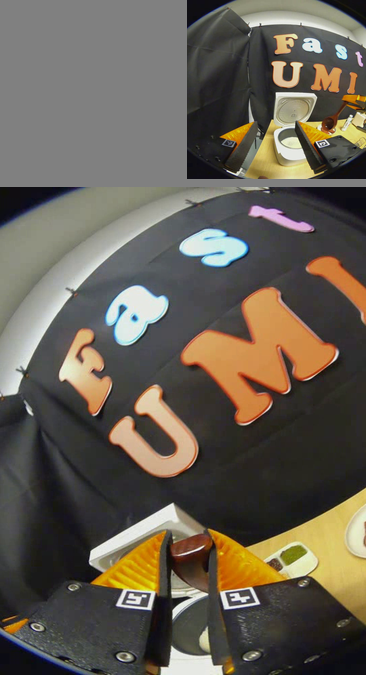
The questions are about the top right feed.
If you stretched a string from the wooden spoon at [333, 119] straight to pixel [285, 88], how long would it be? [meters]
0.650 meters or so.
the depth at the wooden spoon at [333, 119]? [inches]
I'd estimate 10.4 inches.
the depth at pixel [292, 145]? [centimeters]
38.0 centimeters.
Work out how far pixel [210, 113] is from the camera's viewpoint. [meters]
Roughly 0.394 meters from the viewpoint.
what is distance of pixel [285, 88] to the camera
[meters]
Around 0.872 meters.
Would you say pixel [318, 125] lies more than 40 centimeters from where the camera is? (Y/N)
Y
